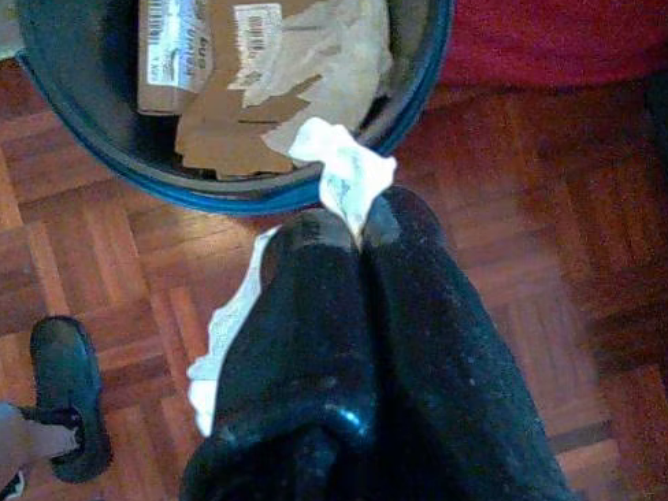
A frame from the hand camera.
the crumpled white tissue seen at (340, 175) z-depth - 0.098 meters.
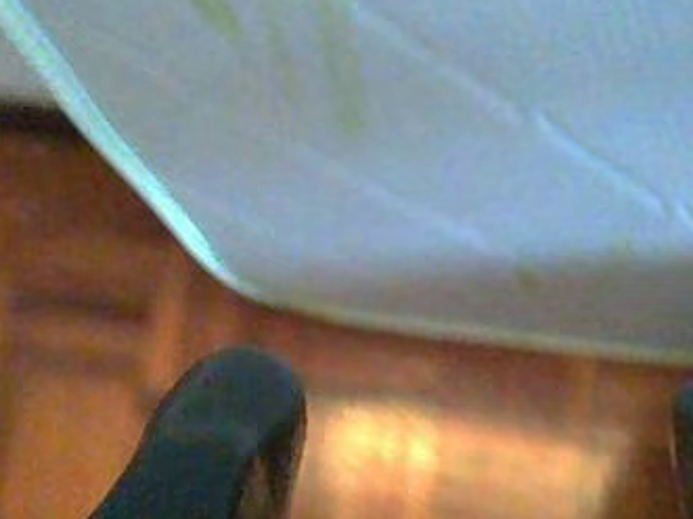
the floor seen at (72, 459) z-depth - 0.687 meters.
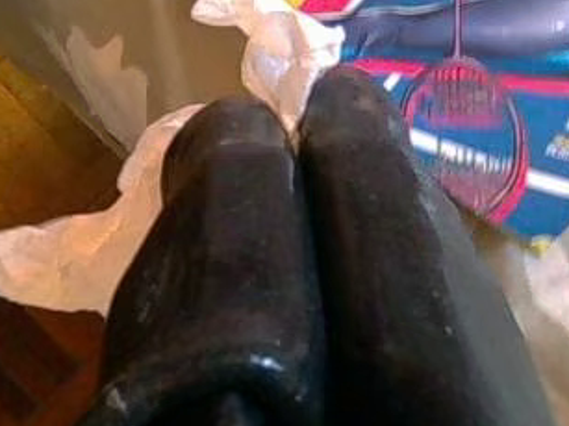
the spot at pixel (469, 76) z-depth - 0.240 meters.
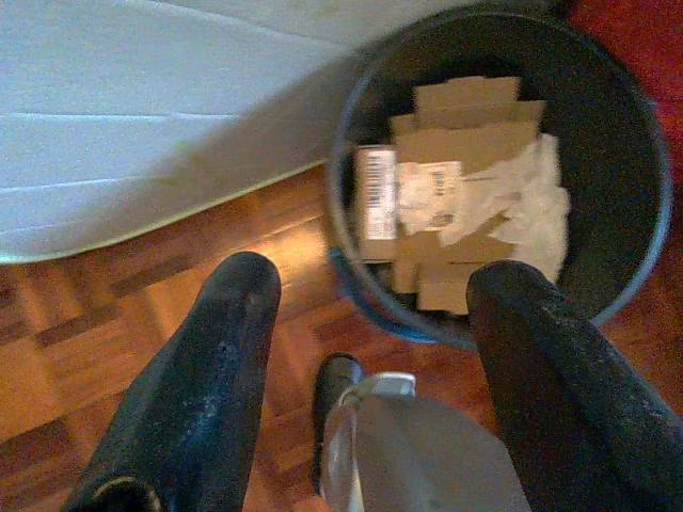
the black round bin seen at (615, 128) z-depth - 0.387 meters.
